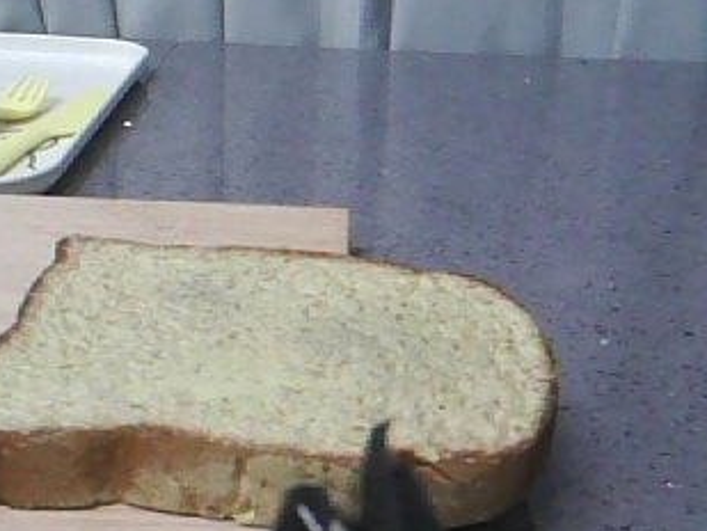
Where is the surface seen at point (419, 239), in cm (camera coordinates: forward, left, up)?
(45.3, -2.7, 1.1)

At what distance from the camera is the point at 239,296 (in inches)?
12.41

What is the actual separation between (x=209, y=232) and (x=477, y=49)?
41.9 centimetres

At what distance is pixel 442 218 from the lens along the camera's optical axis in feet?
1.561

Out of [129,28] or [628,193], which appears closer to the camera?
[628,193]

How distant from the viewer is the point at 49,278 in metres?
0.319

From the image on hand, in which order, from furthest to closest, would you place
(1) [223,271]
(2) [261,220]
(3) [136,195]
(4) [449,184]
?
(4) [449,184]
(3) [136,195]
(2) [261,220]
(1) [223,271]

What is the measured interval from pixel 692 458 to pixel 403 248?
162 mm

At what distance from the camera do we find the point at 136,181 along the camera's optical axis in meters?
0.500

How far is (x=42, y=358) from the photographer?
0.277 metres

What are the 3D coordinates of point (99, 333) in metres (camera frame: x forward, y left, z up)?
(0.291, 0.066, -0.018)

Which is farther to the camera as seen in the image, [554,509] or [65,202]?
[65,202]

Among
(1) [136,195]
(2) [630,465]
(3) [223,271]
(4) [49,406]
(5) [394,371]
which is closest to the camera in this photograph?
(4) [49,406]

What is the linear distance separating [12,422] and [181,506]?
0.137 ft

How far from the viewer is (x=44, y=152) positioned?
0.521 m

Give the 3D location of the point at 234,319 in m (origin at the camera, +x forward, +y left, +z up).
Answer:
(0.303, 0.032, -0.015)

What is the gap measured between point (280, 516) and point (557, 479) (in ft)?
0.684

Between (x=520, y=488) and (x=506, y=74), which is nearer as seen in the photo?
(x=520, y=488)

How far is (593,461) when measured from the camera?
0.309 meters

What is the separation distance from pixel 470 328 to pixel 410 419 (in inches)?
2.05

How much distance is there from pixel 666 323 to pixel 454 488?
0.168m

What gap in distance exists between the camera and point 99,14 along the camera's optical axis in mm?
758

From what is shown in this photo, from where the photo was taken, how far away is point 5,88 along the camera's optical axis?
2.025ft
